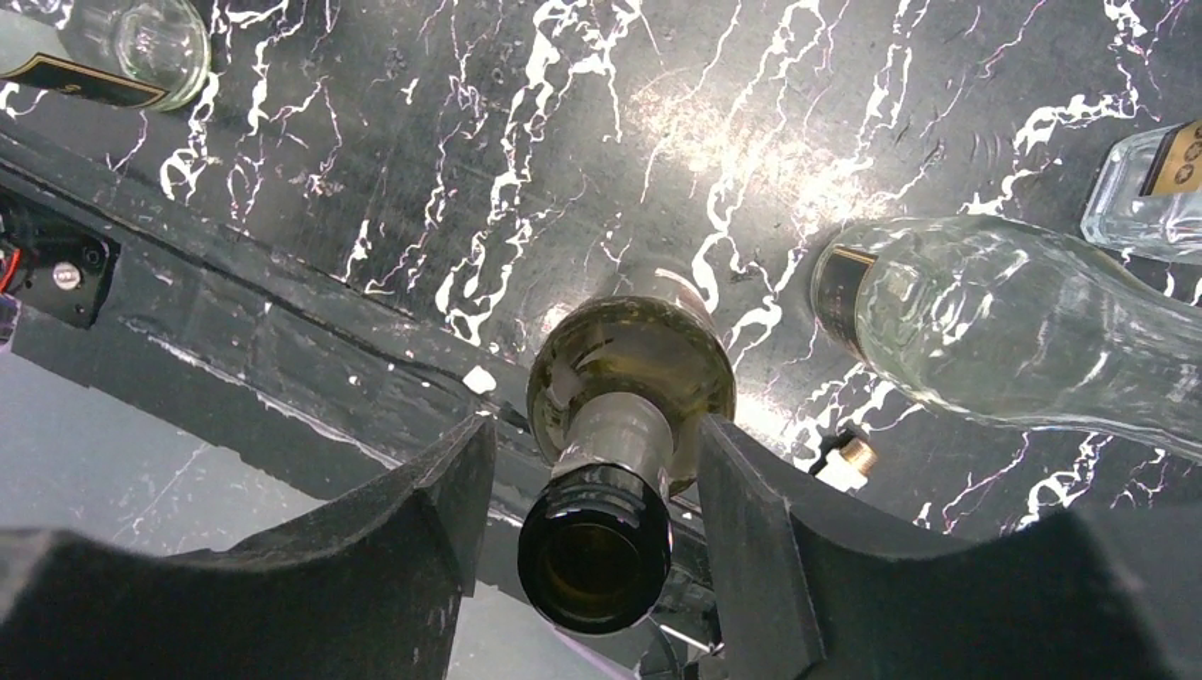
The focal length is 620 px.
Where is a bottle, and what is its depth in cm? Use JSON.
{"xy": [983, 308], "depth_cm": 20.7}
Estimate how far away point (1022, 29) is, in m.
0.34
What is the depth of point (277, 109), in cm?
39.4
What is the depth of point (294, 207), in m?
0.41
